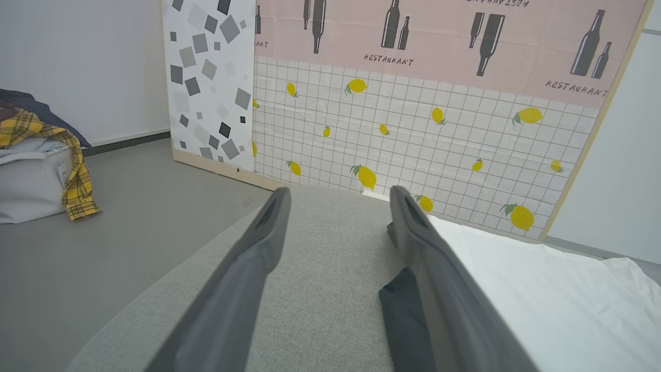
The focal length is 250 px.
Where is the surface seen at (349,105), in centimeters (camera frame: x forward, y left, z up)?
(102.1, -8.6, 28.7)

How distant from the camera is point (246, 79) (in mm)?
1147

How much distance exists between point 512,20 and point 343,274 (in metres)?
0.926

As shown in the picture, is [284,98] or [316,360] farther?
[284,98]

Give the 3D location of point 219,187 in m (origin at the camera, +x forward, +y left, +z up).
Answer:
(1.321, 0.567, -0.057)

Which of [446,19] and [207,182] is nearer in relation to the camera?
[446,19]

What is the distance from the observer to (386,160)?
1.043 metres

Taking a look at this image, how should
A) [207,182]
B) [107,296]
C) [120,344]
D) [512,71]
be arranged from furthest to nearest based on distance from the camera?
[207,182], [512,71], [107,296], [120,344]

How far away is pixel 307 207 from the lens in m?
0.506

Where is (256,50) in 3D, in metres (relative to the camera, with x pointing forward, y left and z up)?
(1.087, 0.310, 0.541)

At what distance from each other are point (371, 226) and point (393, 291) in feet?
0.498

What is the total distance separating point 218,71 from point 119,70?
2.530 ft

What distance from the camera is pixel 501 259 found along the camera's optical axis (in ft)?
1.302

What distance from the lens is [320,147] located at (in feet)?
3.702

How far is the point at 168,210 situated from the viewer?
1.109m

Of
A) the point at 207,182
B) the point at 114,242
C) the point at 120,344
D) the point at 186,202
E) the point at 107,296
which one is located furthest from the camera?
the point at 207,182

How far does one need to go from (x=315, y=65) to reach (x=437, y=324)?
41.88 inches

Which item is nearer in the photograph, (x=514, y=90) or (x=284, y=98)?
(x=514, y=90)

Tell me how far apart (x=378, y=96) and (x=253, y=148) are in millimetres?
656

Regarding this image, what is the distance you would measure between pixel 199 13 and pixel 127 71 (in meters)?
0.745

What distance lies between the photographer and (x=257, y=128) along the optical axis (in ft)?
3.985

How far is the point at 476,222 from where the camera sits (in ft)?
3.231

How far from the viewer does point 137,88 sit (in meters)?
1.574
